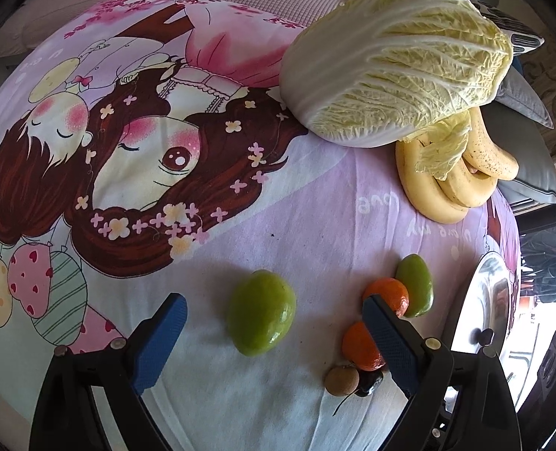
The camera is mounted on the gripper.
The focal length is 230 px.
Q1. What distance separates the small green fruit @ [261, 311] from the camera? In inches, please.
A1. It's roughly 4.6 in from the lens.

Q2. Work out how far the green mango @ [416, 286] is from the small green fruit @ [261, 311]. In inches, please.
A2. Approximately 5.2 in.

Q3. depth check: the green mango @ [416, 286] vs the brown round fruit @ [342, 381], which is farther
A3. The green mango is the farther one.

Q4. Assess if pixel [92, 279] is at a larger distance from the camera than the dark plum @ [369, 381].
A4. No

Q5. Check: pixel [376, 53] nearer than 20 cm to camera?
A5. Yes

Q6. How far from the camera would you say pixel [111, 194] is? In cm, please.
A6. Looks like 13.1 cm.

